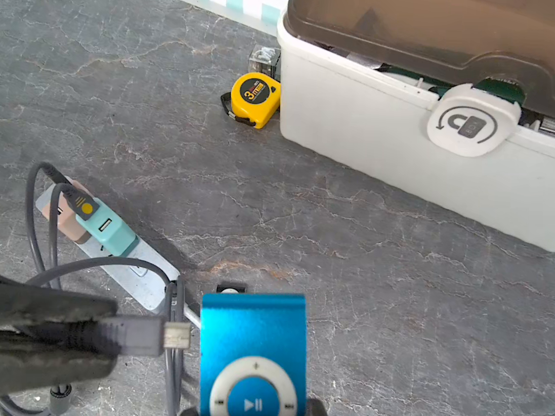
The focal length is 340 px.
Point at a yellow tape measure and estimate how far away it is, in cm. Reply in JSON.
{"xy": [256, 91], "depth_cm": 39.5}
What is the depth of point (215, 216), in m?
0.370
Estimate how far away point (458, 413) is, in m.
0.296
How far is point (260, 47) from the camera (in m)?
0.427
